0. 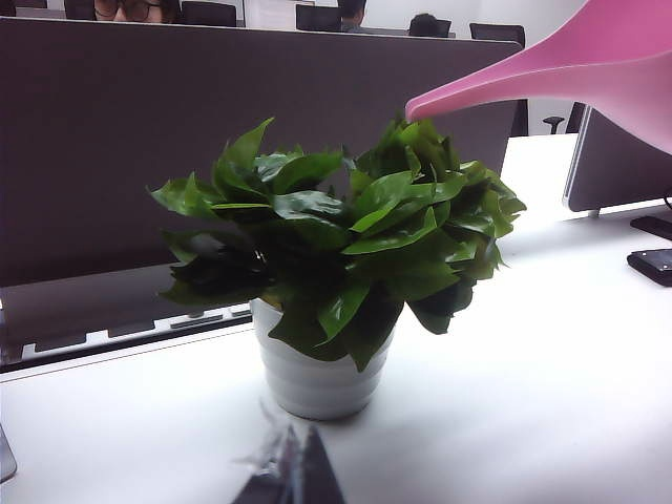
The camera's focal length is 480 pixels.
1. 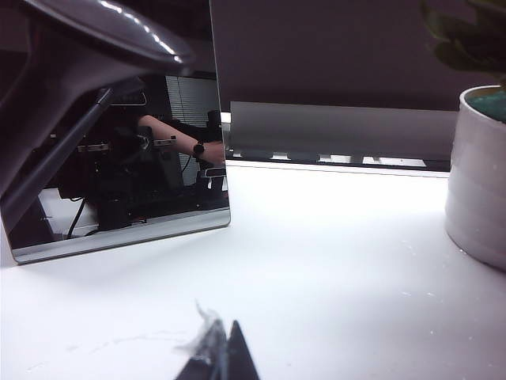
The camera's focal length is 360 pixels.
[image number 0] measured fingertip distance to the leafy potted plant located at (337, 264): 23.1 cm
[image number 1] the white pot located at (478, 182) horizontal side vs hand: Right
